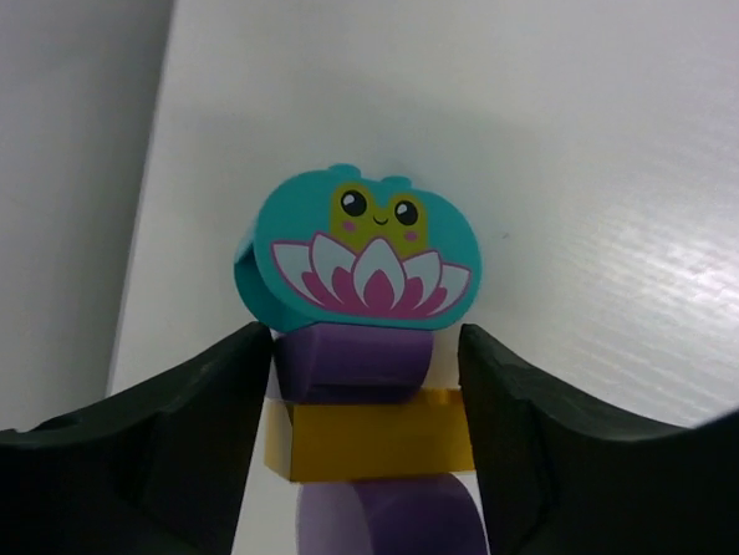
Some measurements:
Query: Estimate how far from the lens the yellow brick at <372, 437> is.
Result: 126mm.
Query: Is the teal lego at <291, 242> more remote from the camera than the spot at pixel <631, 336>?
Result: No.
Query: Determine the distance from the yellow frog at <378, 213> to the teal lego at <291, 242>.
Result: 24mm.
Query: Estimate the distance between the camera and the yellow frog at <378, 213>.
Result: 124mm.
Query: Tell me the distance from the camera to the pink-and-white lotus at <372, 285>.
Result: 119mm.
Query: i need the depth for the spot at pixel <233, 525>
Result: 113mm.
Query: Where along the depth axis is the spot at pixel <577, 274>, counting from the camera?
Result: 151mm.
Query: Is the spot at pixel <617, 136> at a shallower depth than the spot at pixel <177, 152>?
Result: Yes.
